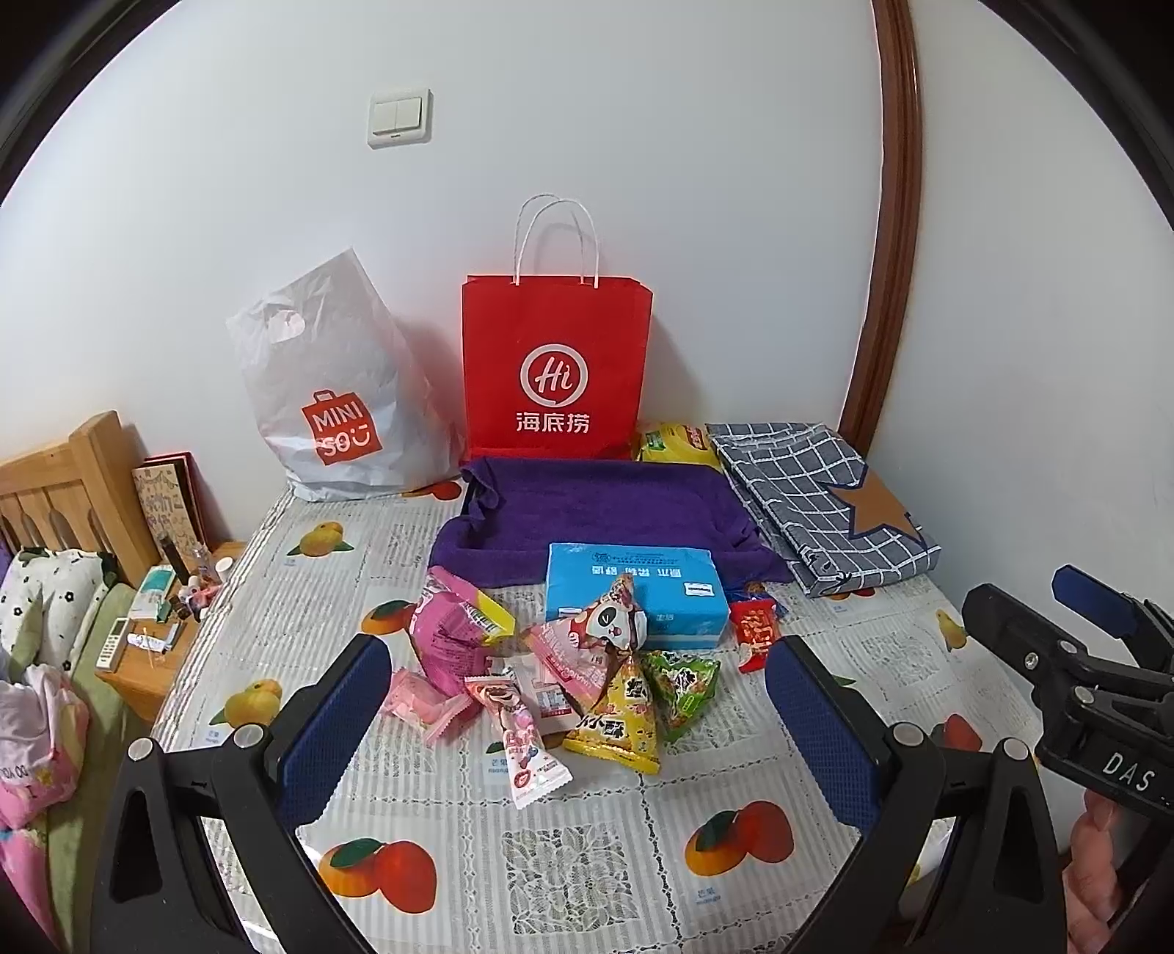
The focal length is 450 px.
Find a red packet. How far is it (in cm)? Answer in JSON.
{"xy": [756, 627], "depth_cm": 37.8}
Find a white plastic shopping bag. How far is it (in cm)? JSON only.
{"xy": [340, 392], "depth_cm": 46.3}
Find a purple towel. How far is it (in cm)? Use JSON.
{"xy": [523, 508], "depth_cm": 56.1}
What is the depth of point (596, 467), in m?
0.608
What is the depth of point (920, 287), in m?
0.530
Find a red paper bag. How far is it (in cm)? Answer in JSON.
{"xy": [552, 349], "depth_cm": 52.6}
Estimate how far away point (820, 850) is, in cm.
21.5
